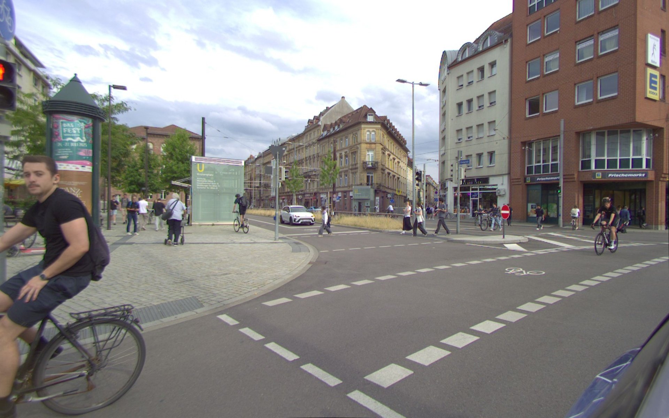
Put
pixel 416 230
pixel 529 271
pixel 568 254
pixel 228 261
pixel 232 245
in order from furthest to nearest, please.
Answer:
pixel 416 230, pixel 232 245, pixel 568 254, pixel 228 261, pixel 529 271

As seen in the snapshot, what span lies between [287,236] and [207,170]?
351 inches

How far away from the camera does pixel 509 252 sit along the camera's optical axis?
36.4ft

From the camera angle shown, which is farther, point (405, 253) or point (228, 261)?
point (405, 253)

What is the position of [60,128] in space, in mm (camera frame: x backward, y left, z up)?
(-10926, 8524, 2319)

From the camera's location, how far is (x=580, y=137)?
2747 centimetres

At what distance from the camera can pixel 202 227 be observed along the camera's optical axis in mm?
22141

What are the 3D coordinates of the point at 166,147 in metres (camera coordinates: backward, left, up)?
(-30.25, 14.35, 4.88)

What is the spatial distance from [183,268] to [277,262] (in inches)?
96.2

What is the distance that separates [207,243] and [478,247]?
394 inches

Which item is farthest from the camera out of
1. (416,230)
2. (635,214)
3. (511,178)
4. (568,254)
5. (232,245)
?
(511,178)

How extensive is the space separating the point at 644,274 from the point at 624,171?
24328 mm

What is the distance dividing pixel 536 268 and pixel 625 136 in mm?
26085

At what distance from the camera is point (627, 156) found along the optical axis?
26187 millimetres

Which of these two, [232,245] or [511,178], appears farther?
[511,178]

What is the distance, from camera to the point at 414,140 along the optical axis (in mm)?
20882

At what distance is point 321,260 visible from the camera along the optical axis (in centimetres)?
1013

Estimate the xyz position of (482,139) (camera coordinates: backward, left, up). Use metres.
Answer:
(-35.94, -15.83, 6.56)

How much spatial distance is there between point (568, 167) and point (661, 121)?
6161 mm

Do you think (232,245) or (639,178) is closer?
(232,245)

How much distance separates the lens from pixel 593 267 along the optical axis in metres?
8.41

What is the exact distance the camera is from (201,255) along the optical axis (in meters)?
10.0

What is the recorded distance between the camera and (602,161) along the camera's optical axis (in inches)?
1052
